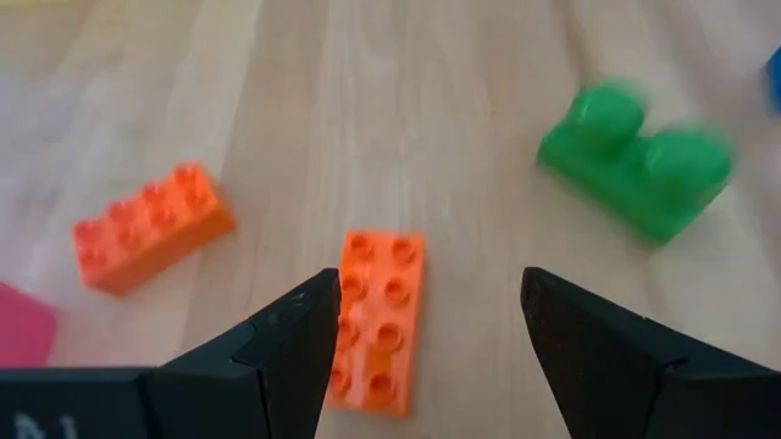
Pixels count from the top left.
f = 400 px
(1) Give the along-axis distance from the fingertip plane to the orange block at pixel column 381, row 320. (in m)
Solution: Roughly 0.022 meters
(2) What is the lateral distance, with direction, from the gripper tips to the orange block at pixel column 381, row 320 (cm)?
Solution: Left by 1.4 centimeters
